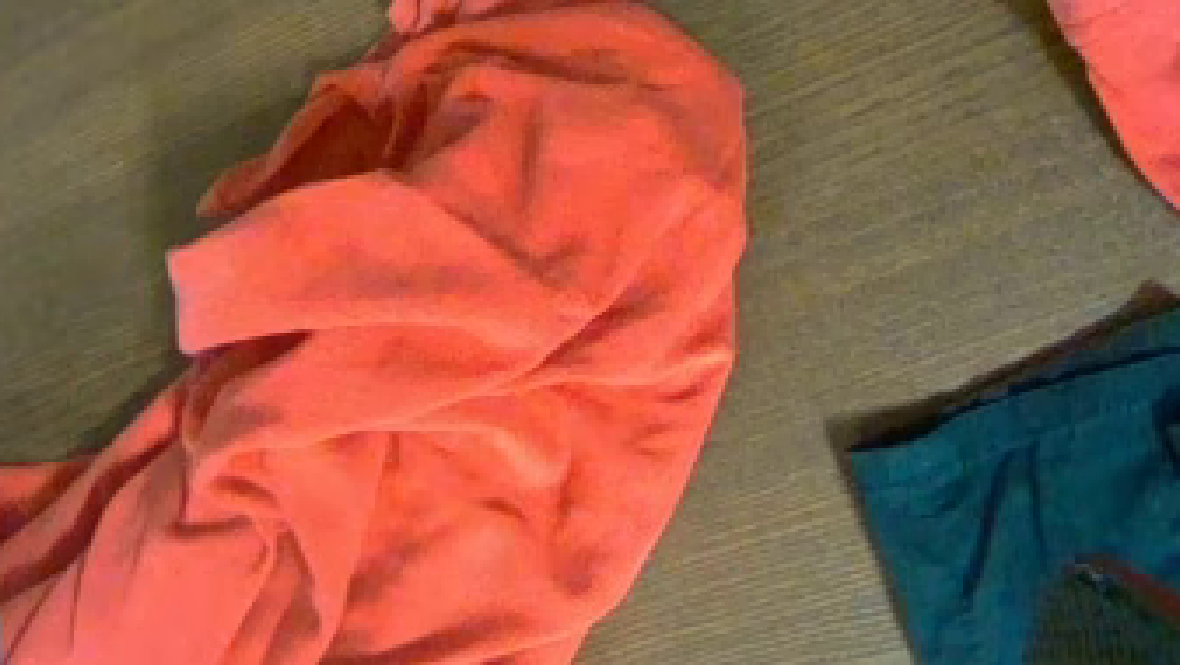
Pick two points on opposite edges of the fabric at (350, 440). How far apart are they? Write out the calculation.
Real size ~ 16.4 cm
Endpoints: (175, 296), (584, 632)
Size in pixels = sqrt((584 - 175)**2 + (632 - 296)**2) = 529 px
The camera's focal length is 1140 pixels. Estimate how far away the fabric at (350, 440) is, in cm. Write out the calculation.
Distance = focal length * real size / size in pixels = 1140 * 16.4 / 529 = 35.3 cm
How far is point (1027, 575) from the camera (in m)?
0.34
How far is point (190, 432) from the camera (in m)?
0.39
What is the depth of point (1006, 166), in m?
0.36
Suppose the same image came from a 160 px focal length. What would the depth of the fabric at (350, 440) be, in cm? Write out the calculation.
Distance = focal length * real size / size in pixels = 160 * 16.4 / 529 = 5.0 cm
